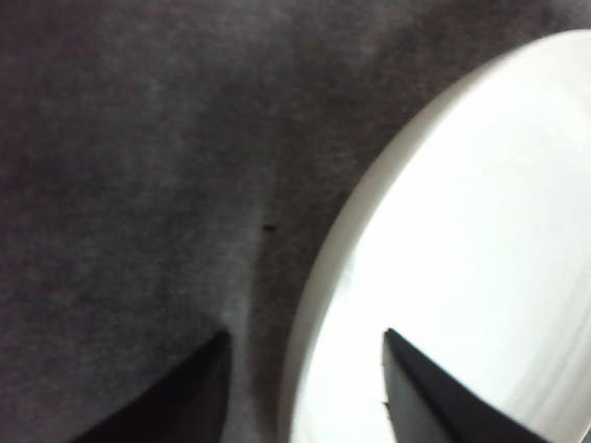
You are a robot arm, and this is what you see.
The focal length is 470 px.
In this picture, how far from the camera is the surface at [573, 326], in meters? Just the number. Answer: 0.224
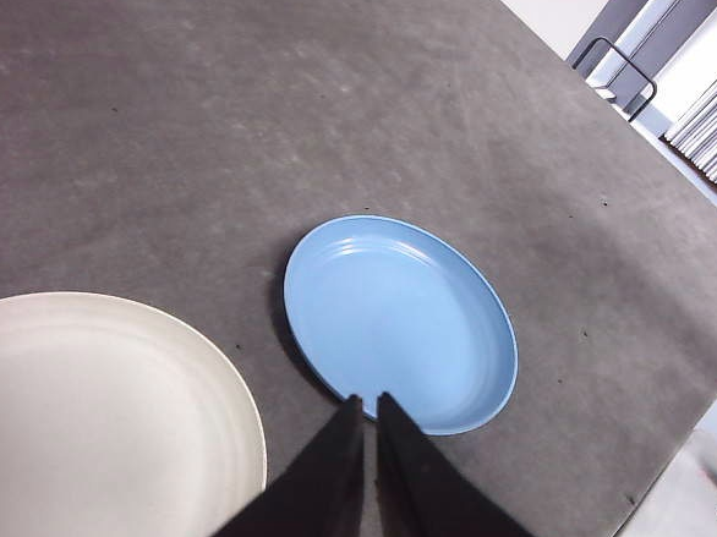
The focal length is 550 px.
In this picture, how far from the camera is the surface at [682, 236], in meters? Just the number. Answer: 0.765
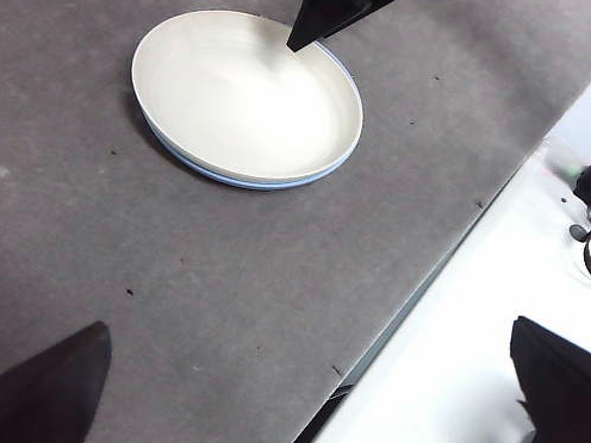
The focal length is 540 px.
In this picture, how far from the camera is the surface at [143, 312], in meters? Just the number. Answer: 0.384
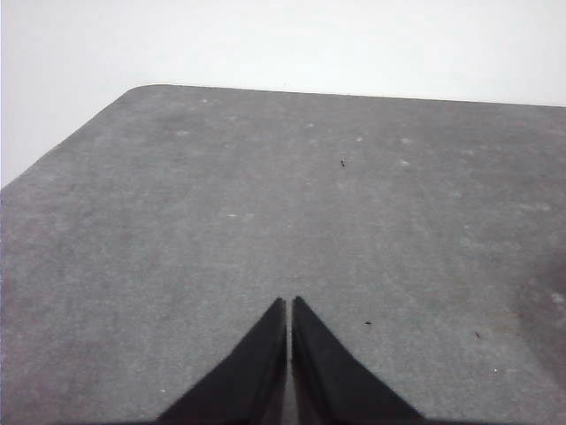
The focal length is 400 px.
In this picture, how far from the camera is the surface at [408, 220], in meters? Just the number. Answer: 0.381
